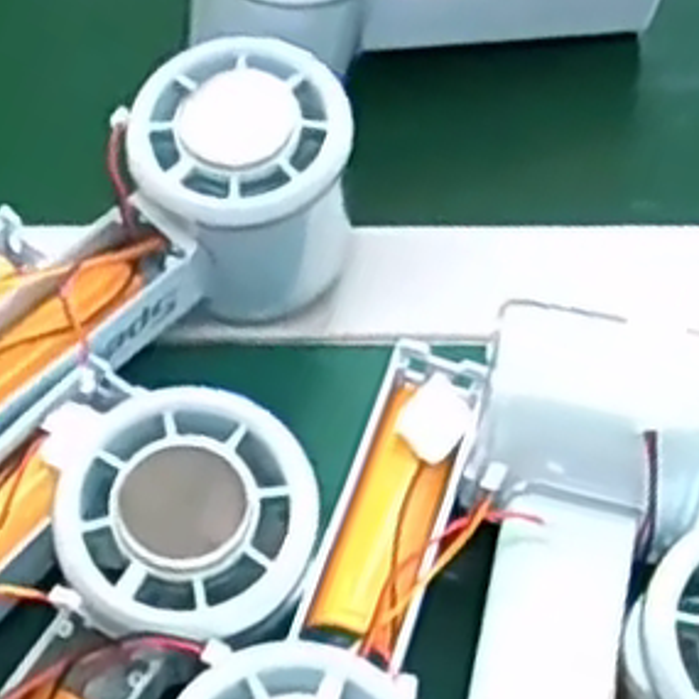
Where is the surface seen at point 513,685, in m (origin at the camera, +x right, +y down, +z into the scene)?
(0.037, 0.076, 0.340)

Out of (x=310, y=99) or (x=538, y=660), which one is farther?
(x=310, y=99)

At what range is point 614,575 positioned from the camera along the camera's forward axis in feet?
1.126

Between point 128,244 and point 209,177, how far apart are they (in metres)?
0.032

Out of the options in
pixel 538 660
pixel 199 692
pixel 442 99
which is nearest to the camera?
pixel 199 692

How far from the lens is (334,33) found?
44.1cm

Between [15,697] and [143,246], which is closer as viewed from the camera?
[15,697]

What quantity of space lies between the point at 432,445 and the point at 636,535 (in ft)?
0.174

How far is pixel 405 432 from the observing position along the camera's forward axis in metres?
0.367

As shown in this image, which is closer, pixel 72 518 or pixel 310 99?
pixel 72 518

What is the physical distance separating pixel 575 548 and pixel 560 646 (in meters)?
0.023

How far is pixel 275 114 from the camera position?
0.380 meters

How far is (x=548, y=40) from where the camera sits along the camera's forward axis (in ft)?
1.572

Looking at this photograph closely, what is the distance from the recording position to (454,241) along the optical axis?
0.429 meters

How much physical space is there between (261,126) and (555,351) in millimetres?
95

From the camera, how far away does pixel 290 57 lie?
0.389 meters

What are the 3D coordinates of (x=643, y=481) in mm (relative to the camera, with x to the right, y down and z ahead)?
(67, 30, 343)

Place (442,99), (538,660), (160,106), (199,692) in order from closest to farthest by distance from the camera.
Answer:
(199,692)
(538,660)
(160,106)
(442,99)

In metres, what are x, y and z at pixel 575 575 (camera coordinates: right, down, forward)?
(0.052, 0.052, 0.346)

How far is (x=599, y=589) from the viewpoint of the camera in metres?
0.343

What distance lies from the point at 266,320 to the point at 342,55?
0.093m

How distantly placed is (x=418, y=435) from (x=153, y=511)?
78mm

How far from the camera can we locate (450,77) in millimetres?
491
